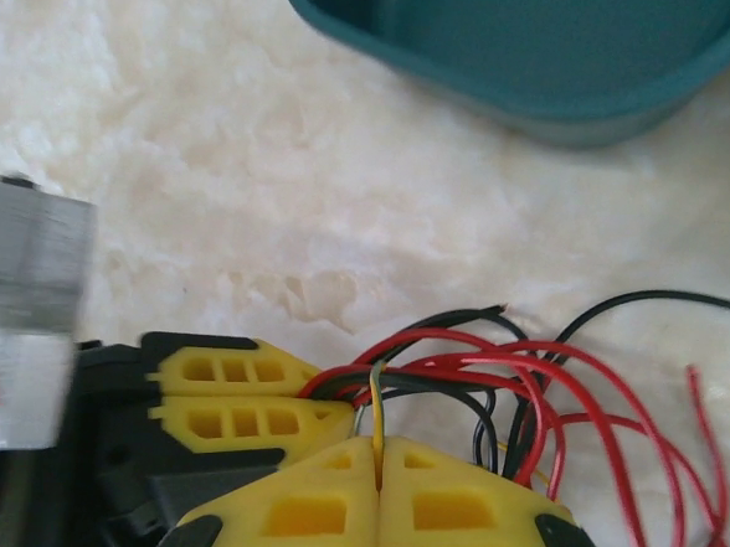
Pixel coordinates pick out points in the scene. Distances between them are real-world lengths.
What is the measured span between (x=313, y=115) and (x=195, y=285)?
0.111 metres

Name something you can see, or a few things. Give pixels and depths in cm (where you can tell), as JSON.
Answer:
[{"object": "teal tray", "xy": [533, 39], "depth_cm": 19.7}, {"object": "yellow wire", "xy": [376, 404]}]

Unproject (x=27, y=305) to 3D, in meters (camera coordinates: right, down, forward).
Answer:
(-0.060, 0.006, 0.087)

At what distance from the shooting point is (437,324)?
0.670 feet

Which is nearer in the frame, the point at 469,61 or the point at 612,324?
the point at 612,324

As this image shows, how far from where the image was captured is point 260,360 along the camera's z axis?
6.71 inches

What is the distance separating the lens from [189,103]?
282 millimetres

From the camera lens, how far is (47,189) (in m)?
0.335

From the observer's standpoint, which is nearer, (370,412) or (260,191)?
(370,412)

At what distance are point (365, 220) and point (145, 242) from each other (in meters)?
0.144

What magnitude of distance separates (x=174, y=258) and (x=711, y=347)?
0.256 m

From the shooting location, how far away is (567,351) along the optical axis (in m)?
0.172

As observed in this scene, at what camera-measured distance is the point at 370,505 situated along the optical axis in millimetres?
66

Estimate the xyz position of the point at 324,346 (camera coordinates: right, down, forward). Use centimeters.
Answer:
(-1.9, 3.5, 23.0)

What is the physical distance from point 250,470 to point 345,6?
7.10 inches

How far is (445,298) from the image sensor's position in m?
0.207

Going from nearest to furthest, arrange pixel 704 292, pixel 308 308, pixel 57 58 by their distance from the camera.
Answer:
1. pixel 704 292
2. pixel 308 308
3. pixel 57 58

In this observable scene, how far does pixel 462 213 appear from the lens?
0.678 ft
